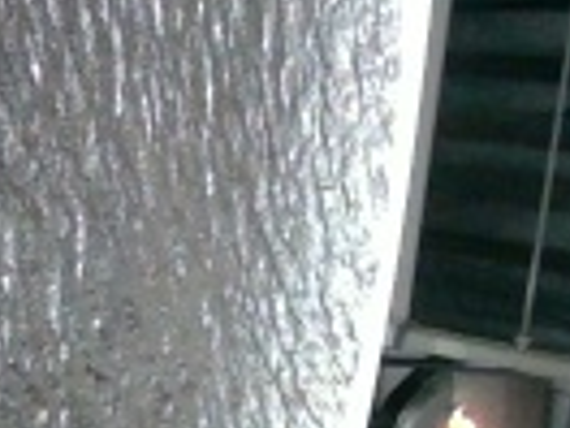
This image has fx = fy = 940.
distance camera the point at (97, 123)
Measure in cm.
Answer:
It's 13.9 centimetres away.
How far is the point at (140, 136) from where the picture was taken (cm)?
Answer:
15.2 centimetres from the camera.
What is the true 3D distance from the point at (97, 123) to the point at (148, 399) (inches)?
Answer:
It's about 2.2 inches.
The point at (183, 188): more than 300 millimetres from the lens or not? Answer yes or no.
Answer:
no
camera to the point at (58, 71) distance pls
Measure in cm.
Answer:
Roughly 12.6 centimetres from the viewpoint.
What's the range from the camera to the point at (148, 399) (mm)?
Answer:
It's roughly 169 millimetres from the lens.
